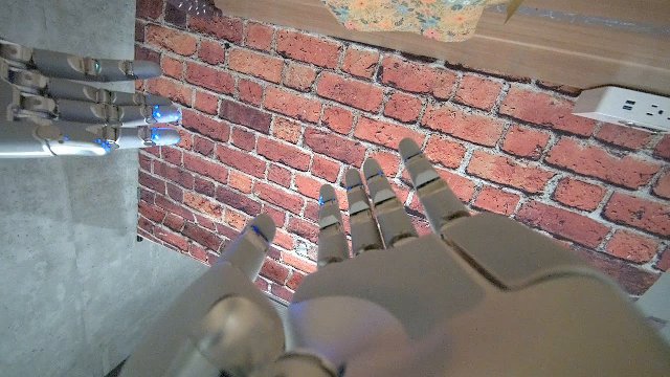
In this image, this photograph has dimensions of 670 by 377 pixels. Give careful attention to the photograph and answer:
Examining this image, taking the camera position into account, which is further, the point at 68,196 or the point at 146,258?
the point at 146,258

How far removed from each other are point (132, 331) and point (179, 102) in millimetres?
1179

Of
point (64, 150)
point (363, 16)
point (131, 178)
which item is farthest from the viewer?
point (131, 178)

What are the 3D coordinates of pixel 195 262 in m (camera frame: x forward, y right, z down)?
(1.538, -0.891, 0.413)

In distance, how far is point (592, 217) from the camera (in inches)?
20.91

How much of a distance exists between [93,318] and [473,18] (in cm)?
156.3

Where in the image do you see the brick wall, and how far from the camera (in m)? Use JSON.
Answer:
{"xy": [523, 167], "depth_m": 0.546}

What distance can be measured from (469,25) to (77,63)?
0.410 m

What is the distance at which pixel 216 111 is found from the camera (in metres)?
0.751

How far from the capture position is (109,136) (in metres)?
0.219

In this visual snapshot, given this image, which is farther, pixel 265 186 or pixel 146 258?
pixel 146 258

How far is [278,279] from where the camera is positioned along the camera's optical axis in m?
0.851

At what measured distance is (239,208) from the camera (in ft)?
2.710

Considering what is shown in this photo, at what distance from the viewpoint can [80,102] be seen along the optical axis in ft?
0.714

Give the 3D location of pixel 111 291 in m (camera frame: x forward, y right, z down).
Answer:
(1.054, -0.990, 0.405)

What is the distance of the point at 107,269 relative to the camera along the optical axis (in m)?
1.006

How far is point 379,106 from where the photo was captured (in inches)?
23.79

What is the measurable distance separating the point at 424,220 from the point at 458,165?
157mm
